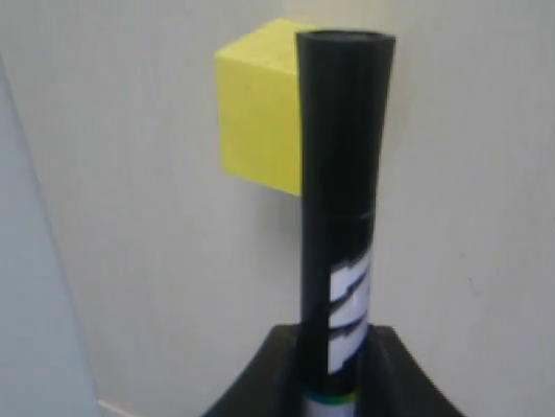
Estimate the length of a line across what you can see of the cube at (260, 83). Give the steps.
Actual size ~ 7.5 cm
Endpoints: (252, 180), (266, 23)
Size in pixels = sqrt((266 - 252)**2 + (180 - 23)**2) = 158 px
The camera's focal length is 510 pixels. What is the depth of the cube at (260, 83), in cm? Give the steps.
Distance from the camera = focal length * actual size / size in pixels = 510 * 7.5 / 158 = 24.2 cm
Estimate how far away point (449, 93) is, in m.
0.247
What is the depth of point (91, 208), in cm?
41.2
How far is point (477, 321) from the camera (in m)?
0.322
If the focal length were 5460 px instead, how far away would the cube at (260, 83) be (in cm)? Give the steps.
Distance from the camera = focal length * actual size / size in pixels = 5460 * 7.5 / 158 = 259.2 cm
